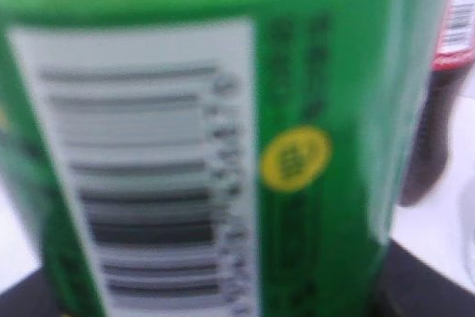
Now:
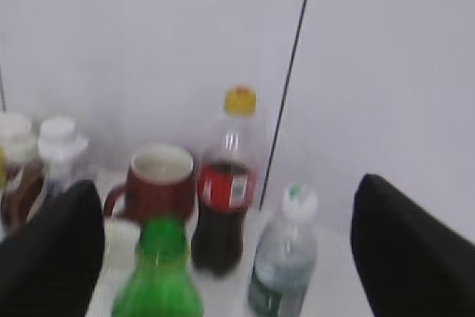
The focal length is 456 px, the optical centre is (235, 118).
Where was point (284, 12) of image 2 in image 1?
out of view
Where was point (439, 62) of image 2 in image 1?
out of view
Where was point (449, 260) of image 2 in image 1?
on the gripper
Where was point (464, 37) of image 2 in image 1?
out of view
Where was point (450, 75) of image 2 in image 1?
out of view
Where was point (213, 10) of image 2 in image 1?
out of view
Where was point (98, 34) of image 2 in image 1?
out of view
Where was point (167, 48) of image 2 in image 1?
out of view
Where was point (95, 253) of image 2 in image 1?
on the gripper
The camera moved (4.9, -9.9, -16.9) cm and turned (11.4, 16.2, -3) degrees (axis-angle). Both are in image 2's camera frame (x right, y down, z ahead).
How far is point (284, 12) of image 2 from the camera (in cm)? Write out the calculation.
Same point in image 1: out of view, so can't triangulate
Depth by eye ≈ 54.9 cm
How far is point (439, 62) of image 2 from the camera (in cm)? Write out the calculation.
Same point in image 1: out of view, so can't triangulate
Depth by eye ≈ 52.6 cm
